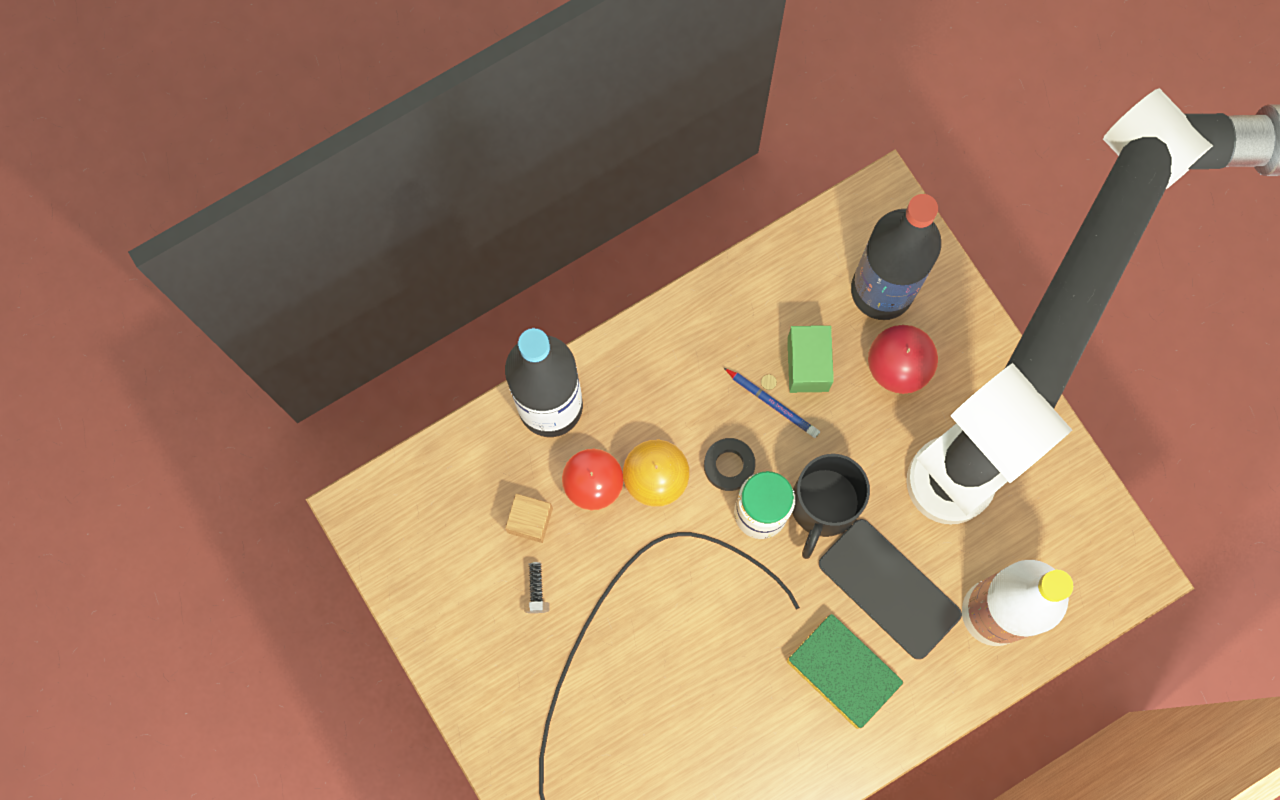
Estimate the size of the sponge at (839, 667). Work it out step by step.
Real size ≈ 10.9 cm
Edge pixels: (808, 637), (881, 706)
Apparent size = √((881 − 808)² + (706 − 637)²) = 100 px
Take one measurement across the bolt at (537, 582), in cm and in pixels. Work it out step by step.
Real size ≈ 5.7 cm
Edge pixels: (537, 562), (537, 612)
Apparent size = 612 − 562 = 50 px
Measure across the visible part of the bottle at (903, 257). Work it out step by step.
Real size ≈ 7.5 cm
Edge pixels: (868, 240), (930, 271)
Apparent size = √((930 − 868)² + (271 − 240)²) = 69 px
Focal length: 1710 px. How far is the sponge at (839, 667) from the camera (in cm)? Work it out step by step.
Depth = focal length × real size / apparent size = 1710 × 10.9 / 100 = 186.4 cm
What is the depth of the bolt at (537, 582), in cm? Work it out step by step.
Depth = focal length × real size / apparent size = 1710 × 5.7 / 50 = 194.9 cm
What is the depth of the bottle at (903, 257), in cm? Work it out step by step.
Depth = focal length × real size / apparent size = 1710 × 7.5 / 69 = 185.9 cm
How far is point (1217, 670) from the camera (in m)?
2.524
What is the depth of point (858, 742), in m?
1.906
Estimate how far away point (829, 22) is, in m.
2.740
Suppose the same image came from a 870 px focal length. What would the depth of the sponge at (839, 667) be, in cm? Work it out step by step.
Depth = focal length × real size / apparent size = 870 × 10.9 / 100 = 94.8 cm
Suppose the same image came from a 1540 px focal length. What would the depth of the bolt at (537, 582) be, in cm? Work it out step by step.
Depth = focal length × real size / apparent size = 1540 × 5.7 / 50 = 175.6 cm
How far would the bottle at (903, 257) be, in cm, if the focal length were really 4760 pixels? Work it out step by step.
Depth = focal length × real size / apparent size = 4760 × 7.5 / 69 = 517.4 cm
